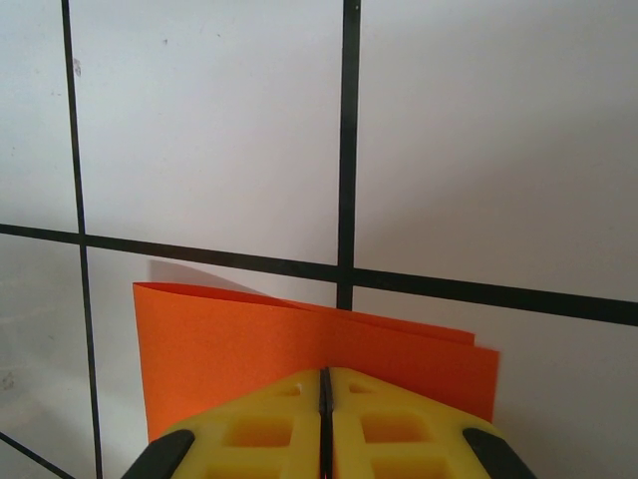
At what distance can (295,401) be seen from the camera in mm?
73

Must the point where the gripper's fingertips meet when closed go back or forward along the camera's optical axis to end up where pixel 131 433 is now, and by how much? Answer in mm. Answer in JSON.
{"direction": "forward", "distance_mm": 42}

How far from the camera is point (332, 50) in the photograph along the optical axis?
0.08m

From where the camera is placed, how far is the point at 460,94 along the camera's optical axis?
0.07m

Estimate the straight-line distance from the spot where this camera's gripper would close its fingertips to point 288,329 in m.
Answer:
0.02

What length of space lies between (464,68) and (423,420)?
0.06 m

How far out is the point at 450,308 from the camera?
0.257ft

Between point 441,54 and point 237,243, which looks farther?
point 237,243

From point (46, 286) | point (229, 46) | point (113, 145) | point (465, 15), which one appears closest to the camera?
point (465, 15)

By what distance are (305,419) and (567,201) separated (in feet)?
0.19

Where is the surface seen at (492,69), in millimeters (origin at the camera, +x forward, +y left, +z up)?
(69, -31, 31)

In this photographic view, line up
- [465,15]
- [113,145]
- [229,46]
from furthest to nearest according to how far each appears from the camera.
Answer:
[113,145]
[229,46]
[465,15]

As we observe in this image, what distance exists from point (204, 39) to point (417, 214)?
0.07 meters

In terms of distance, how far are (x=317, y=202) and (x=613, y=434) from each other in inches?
2.76

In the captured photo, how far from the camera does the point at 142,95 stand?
0.11 m

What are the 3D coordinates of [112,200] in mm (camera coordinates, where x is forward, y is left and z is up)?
(124, 66, 14)

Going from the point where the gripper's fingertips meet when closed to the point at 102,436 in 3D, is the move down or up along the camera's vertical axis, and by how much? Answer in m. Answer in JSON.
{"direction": "down", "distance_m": 0.037}

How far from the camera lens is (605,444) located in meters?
0.07

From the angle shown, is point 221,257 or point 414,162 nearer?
point 414,162

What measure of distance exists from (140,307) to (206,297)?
26mm

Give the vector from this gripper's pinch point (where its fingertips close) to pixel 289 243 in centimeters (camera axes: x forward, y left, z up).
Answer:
(0.1, 0.9, 3.4)

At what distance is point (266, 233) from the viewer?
0.319 feet

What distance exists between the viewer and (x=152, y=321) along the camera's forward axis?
0.12m

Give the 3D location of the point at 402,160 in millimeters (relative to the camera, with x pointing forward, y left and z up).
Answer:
(79, -17, 17)

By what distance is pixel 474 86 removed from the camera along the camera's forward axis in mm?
71

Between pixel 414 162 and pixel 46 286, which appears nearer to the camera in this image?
pixel 414 162

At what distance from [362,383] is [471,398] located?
22mm
